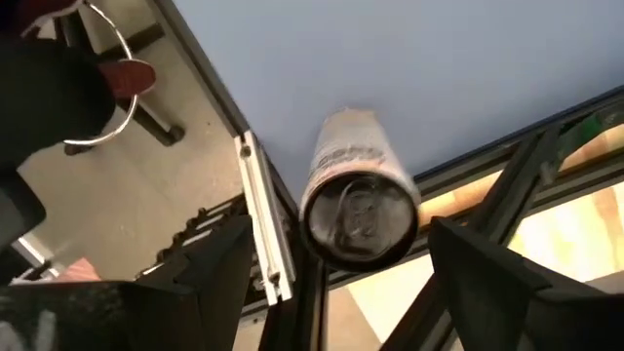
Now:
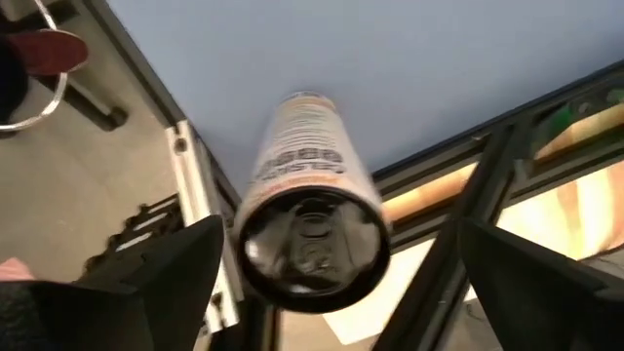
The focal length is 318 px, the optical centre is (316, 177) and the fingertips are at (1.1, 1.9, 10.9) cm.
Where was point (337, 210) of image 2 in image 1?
[378, 190]
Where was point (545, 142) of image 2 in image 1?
[573, 150]
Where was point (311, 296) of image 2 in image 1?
[356, 261]
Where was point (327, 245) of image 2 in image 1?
[370, 216]
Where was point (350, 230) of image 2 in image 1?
[388, 205]
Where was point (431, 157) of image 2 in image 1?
[462, 164]
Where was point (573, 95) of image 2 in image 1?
[601, 105]
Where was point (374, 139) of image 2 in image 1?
[412, 148]
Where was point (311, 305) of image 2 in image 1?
[356, 266]
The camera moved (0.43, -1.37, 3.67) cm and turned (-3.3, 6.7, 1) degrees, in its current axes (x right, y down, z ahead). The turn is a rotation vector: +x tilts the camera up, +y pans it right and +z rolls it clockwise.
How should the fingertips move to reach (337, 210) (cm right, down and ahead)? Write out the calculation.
Match in image 1: (378, 190)
Lens distortion: small
With the camera's turn undone = (378, 190) rotated by (3.3, -6.7, -1) degrees = (340, 171)
Parallax in y = 171 − 210 = -39 px
Pixels from centre = 171 − 177 = -6 px
Depth = (focal length × move down − pixels from centre × move ahead) / parallax = (318 × (-1.37) − (-6) × 3.67) / (-39) = (-435.66 − (-22.02)) / (-39) = -413.64 / (-39) = 10.6 cm
Right of the camera = (x − centre x) × depth / focal length = (337 − 316) × 10.6 / 318 = 0.7 cm
Down from the camera = (y − centre y) × depth / focal length = (210 − 177) × 10.6 / 318 = 1.1 cm
From the fingertips = (right, down, depth) − fingertips = (0.7, 1.1, 10.6) − (1.1, 1.9, 10.9) = (-0.4, -0.8, -0.3) cm
Would the fingertips close on that exact spot? yes
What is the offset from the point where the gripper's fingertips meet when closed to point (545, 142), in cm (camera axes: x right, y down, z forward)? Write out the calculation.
Match in image 1: (573, 150)
Lens distortion: small
With the camera's turn undone = (573, 150) rotated by (3.3, -6.7, -1) degrees = (517, 131)
Parallax in x = 517 − 545 = -28 px
Pixels from centre = 517 − 316 = 201 px
Depth = (focal length × move right − pixels from centre × move ahead) / parallax = (318 × 0.43 − 201 × 3.67) / (-28) = (136.74 − 737.67) / (-28) = -600.93 / (-28) = 21.5 cm
Right of the camera ≈ 15.7 cm
Down from the camera ≈ -2.4 cm
From the fingertips = (right, down, depth) − fingertips = (15.7, -2.4, 21.5) − (1.1, 1.9, 10.9) = (14.6, -4.3, 10.6) cm
Would the fingertips close on that exact spot? no
